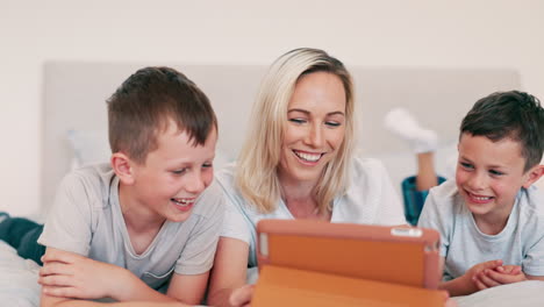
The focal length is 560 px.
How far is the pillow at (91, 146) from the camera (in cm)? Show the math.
Endpoints: (70, 149), (109, 149)
Real size ≈ 16.2 cm
Size in the image = 109 − 70 = 39 px
Depth = focal length × real size / size in the image = 560 × 16.2 / 39 = 232.6 cm
